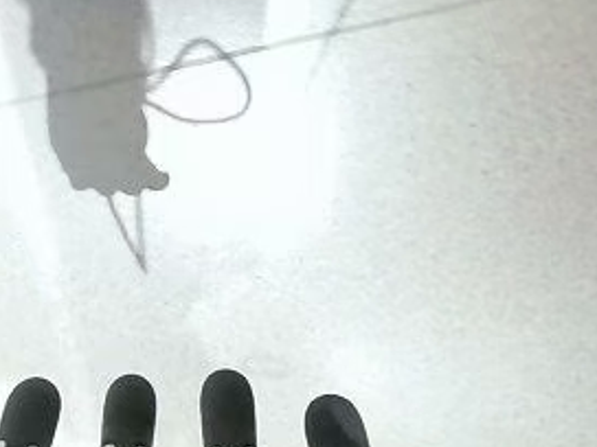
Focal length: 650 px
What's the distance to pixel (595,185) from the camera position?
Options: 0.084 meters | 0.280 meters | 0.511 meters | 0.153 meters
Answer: 0.511 meters
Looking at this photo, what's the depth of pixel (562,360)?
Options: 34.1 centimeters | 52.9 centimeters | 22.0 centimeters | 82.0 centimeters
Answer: 52.9 centimeters
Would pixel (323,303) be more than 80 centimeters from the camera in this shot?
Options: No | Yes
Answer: No
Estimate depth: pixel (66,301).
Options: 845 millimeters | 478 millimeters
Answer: 478 millimeters
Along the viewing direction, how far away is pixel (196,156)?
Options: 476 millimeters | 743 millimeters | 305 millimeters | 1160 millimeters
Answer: 476 millimeters
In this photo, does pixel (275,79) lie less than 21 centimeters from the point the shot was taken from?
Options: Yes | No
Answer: No
